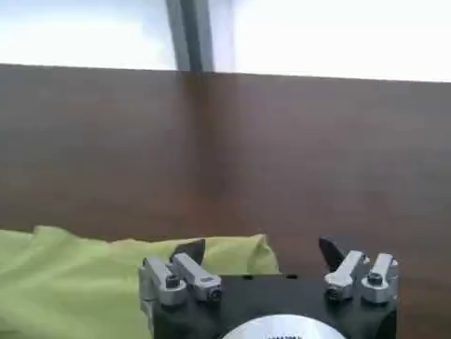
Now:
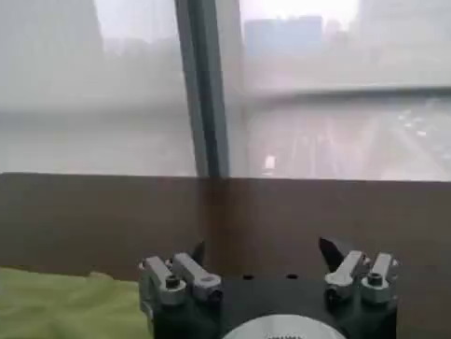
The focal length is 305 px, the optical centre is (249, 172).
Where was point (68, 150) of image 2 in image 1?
[6, 45]
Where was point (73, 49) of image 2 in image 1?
out of view
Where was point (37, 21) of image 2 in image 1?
out of view
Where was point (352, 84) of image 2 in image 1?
out of view
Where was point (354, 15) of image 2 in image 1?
out of view
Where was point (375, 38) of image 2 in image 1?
out of view
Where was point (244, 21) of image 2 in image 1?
out of view
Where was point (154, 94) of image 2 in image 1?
out of view
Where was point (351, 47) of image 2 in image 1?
out of view
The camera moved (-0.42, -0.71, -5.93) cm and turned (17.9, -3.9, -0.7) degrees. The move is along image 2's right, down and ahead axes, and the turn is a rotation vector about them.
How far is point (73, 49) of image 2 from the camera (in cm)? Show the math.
Same point in image 1: out of view, so can't triangulate
Depth ≈ 79.6 cm
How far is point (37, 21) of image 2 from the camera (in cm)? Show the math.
Same point in image 1: out of view, so can't triangulate
Depth ≈ 78.2 cm
